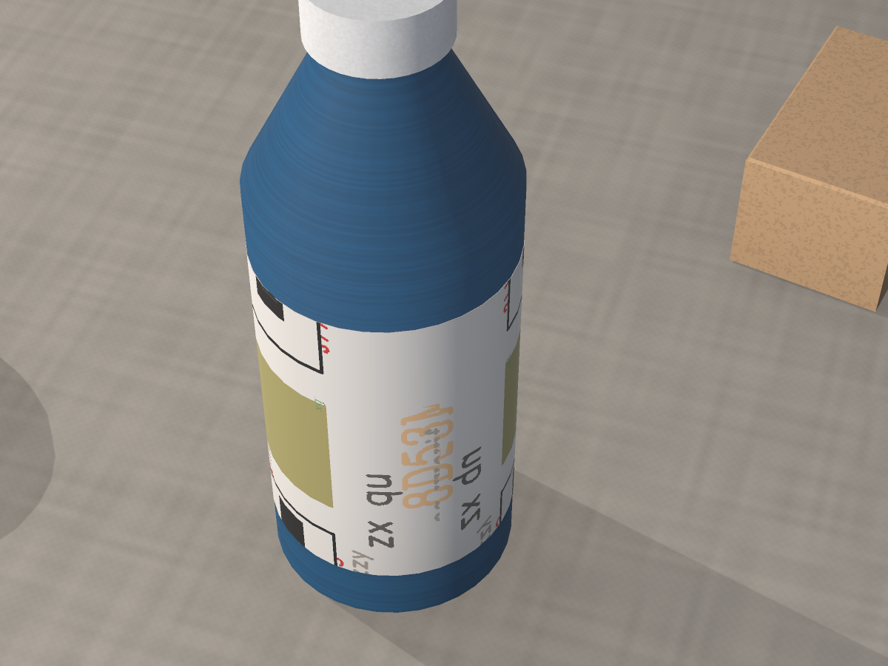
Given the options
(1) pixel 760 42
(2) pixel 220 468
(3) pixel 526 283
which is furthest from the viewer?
(1) pixel 760 42

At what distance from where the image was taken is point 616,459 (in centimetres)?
45.6

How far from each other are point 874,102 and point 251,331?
7.41 inches

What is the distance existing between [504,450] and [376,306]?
0.070 m

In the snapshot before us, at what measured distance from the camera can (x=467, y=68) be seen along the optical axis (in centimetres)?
57.2

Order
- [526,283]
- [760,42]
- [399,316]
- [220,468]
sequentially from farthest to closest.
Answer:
[760,42], [526,283], [220,468], [399,316]

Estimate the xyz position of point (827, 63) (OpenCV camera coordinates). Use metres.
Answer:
(0.112, -0.079, 0.510)

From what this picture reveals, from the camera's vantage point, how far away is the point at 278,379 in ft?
1.245

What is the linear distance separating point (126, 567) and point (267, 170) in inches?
5.13

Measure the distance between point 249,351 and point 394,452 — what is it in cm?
11.4

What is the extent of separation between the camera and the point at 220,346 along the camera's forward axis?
48.4 centimetres

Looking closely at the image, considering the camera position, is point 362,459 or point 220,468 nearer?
point 362,459

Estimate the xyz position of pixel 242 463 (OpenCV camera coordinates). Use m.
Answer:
(-0.052, 0.034, 0.455)

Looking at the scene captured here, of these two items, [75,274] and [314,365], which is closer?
[314,365]

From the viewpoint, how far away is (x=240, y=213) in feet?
1.715

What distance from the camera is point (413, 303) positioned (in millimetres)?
348

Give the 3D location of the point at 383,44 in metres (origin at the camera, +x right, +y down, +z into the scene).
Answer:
(-0.011, -0.053, 0.320)

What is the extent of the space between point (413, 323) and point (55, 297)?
18.0cm

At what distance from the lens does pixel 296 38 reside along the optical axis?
1.916 feet

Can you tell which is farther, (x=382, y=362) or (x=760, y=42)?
(x=760, y=42)

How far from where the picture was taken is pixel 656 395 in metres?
0.472

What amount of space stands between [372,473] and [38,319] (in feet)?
0.490

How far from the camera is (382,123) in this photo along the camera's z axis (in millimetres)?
332
